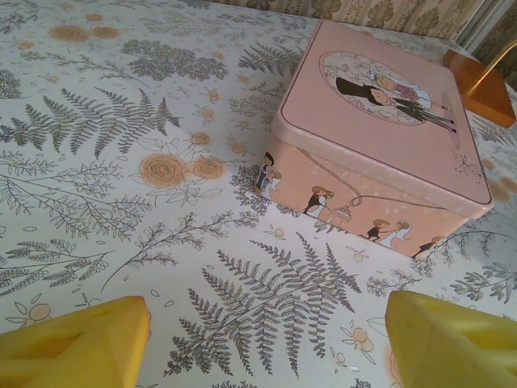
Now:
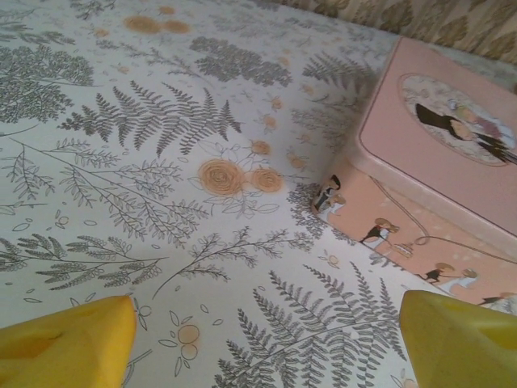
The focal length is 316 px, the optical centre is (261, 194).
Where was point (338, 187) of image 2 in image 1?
[271, 162]
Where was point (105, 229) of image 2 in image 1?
[46, 233]
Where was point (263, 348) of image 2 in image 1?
[216, 321]
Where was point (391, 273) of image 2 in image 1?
[336, 237]
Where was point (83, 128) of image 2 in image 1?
[14, 140]
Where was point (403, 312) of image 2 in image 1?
on the gripper
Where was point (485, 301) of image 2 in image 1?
[421, 248]
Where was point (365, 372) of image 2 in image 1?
[316, 328]
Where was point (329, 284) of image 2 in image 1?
[277, 254]
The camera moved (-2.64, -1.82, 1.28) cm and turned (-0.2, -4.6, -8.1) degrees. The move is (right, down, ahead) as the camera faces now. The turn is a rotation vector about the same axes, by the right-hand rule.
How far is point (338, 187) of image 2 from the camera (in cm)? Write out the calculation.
Same point in image 1: (271, 162)
Lens distortion: small
Without the rotation = (271, 162) rotated by (0.2, 4.6, 8.1) degrees = (301, 164)
Disparity in x = 301 − 338 = -37 px
Pixels from centre = 301 − 261 = 40 px
Depth = (focal length × move right − pixels from centre × move ahead) ÷ disparity = (316 × (-2.64) − 40 × 1.28) ÷ (-37) = (-834.24 − 51.2) ÷ (-37) = -885.44 ÷ (-37) = 23.9 cm
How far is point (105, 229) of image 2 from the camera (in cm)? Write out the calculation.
Same point in image 1: (46, 233)
Lens distortion: small
Without the rotation = (46, 233) rotated by (0.2, 4.6, 8.1) degrees = (78, 203)
Disparity in x = 78 − 105 = -27 px
Pixels from centre = 78 − 261 = -183 px
Depth = (focal length × move right − pixels from centre × move ahead) ÷ disparity = (316 × (-2.64) − (-183) × 1.28) ÷ (-27) = (-834.24 − (-234.24)) ÷ (-27) = -600 ÷ (-27) = 22.2 cm
